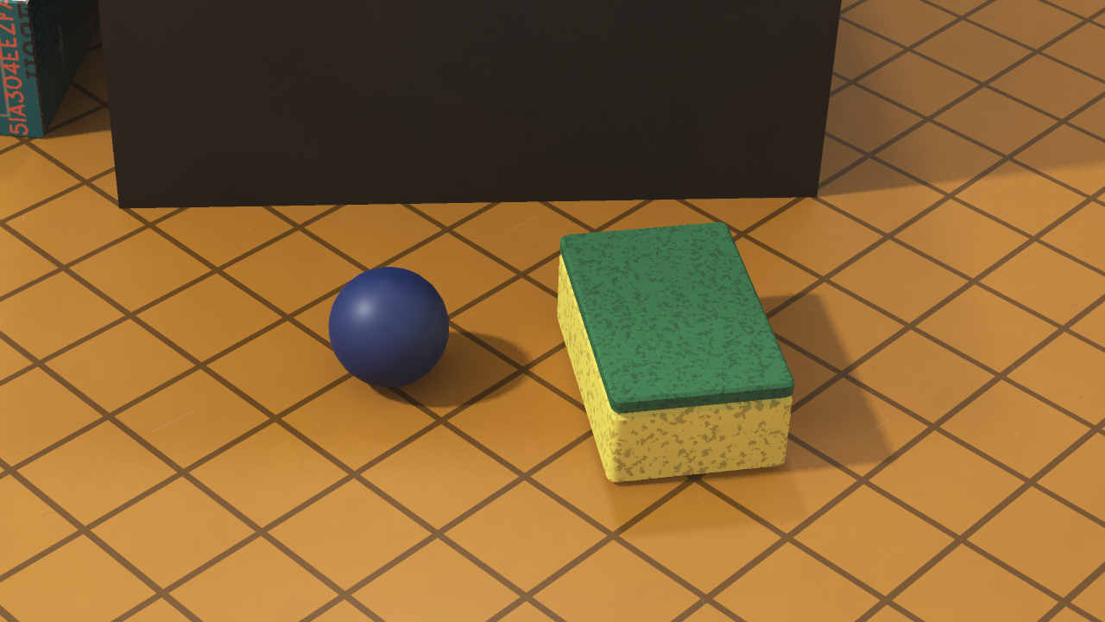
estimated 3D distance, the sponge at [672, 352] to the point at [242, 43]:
0.197 m.
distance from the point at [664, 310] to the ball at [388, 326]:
0.089 m.
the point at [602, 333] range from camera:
0.716 m.
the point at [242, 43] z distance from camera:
0.786 m.
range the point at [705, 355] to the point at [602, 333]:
0.034 m.
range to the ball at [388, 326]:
0.721 m.
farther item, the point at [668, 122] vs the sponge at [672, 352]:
The point at [668, 122].
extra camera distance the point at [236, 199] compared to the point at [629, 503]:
0.121 m.
